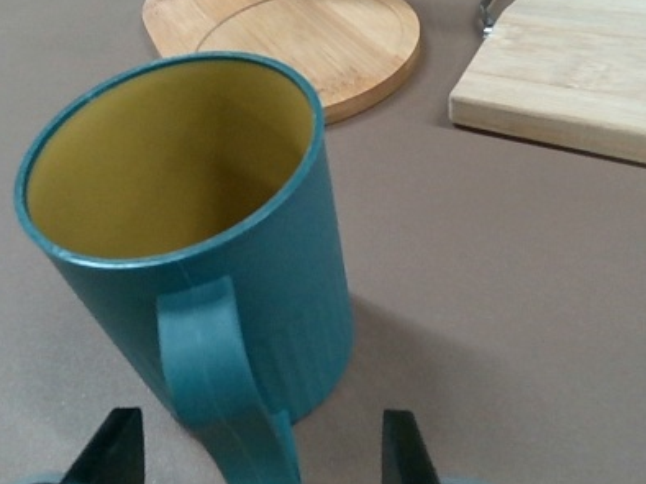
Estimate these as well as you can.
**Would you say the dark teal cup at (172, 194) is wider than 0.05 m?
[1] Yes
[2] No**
1

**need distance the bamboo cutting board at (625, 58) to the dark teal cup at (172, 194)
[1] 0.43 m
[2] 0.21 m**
2

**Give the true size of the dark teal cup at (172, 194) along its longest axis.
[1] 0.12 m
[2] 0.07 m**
1

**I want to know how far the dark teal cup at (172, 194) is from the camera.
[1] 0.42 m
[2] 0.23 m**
2

